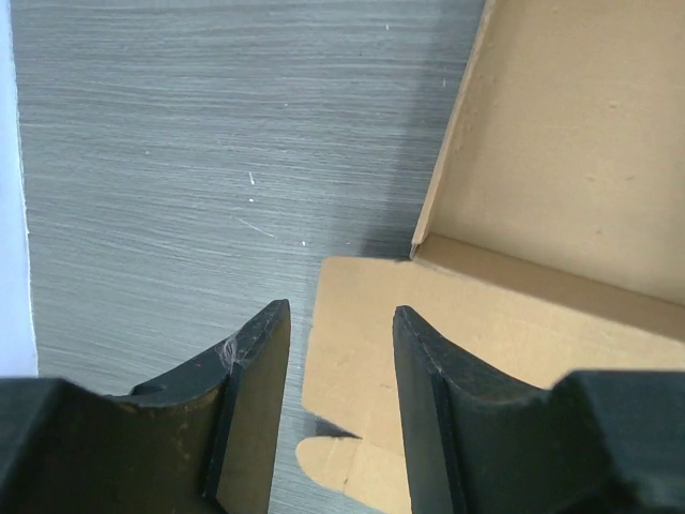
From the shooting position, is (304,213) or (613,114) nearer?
(613,114)

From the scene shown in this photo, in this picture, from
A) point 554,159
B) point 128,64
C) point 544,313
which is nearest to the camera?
point 544,313

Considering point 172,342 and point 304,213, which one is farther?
point 172,342

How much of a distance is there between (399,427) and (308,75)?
28.3cm

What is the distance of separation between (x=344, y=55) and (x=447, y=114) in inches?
3.38

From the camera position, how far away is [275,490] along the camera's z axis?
39.0cm

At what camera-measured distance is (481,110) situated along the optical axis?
28.1cm

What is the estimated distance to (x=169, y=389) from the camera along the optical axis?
0.073 metres

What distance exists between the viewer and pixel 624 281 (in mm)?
275

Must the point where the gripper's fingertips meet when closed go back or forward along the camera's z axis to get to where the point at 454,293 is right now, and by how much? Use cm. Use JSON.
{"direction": "forward", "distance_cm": 11.0}

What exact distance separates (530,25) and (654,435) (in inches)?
11.77

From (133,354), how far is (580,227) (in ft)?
1.317

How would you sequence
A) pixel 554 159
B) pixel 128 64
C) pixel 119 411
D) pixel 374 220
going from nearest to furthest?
pixel 119 411 → pixel 554 159 → pixel 374 220 → pixel 128 64

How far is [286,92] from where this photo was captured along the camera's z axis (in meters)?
0.315

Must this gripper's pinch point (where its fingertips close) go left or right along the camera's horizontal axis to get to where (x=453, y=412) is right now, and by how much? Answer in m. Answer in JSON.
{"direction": "right", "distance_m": 0.020}

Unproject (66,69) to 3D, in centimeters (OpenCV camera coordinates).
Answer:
(-24.2, -16.6, 36.3)

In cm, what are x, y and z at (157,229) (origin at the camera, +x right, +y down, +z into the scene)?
(-16.4, -2.6, 37.0)

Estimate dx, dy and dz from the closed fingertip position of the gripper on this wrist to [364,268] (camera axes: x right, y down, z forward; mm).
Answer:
(16, -11, 118)

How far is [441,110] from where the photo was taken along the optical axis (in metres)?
0.289

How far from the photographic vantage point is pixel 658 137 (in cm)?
25.6

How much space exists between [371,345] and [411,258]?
7.5cm

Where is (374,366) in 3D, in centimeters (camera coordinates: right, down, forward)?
(2.3, 7.9, 30.9)

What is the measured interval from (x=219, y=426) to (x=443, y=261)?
0.210 m

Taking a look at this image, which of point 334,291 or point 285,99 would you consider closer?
point 334,291

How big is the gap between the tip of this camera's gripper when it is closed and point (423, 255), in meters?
0.127

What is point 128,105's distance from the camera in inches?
13.93

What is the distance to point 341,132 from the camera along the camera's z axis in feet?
1.016
